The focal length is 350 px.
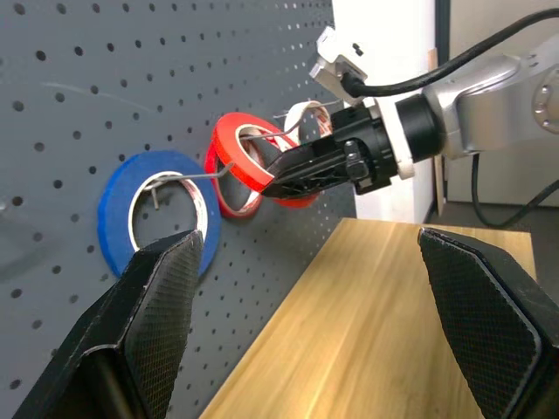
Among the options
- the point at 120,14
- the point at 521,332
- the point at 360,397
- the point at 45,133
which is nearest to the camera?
the point at 521,332

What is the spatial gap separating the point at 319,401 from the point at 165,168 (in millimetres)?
256

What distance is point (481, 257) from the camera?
0.253ft

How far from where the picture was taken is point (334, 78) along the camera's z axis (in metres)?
0.27

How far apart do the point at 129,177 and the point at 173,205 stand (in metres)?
0.05

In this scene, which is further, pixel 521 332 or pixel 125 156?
pixel 125 156

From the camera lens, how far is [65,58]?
21.8 cm

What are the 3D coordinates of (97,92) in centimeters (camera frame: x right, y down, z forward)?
(-12.5, -8.2, 23.6)

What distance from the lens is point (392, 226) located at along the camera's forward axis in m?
0.57

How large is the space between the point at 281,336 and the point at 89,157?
281 mm

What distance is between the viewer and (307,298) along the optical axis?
17.59 inches

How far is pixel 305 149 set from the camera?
28.9cm

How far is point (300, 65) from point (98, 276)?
36.7 centimetres

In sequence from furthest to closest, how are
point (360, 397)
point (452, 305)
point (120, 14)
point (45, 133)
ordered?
point (360, 397), point (120, 14), point (45, 133), point (452, 305)

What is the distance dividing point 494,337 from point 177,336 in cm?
6.9

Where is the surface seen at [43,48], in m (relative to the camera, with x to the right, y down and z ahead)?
(-0.143, -0.099, 0.207)

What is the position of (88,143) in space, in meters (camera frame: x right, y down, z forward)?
(-0.129, -0.046, 0.232)

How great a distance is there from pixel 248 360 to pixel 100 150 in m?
0.27

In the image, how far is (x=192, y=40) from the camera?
0.30 m

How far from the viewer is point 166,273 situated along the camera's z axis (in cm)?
7.8

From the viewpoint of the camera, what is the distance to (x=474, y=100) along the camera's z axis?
23.6cm

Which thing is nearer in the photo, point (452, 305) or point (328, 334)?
point (452, 305)

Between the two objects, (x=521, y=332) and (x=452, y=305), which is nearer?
(x=521, y=332)
